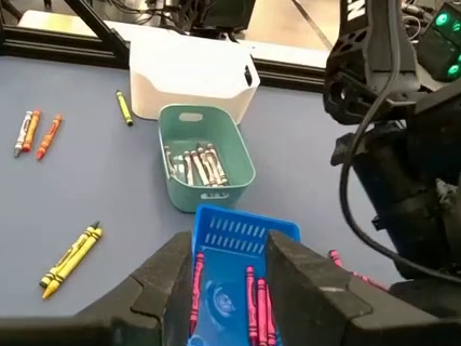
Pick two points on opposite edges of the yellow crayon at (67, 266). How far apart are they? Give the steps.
Real size ≈ 9.2 cm
Endpoints: (42, 298), (100, 228)
Size in pixels = √((100 - 42)² + (298 - 228)²) = 91 px
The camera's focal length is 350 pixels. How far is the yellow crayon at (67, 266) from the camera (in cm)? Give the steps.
Depth = focal length × real size / size in pixels = 350 × 9.2 / 91 = 35.4 cm
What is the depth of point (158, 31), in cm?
59.2
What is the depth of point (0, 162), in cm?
43.5
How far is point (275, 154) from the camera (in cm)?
54.9
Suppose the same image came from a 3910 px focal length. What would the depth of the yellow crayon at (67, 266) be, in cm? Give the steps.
Depth = focal length × real size / size in pixels = 3910 × 9.2 / 91 = 395.3 cm
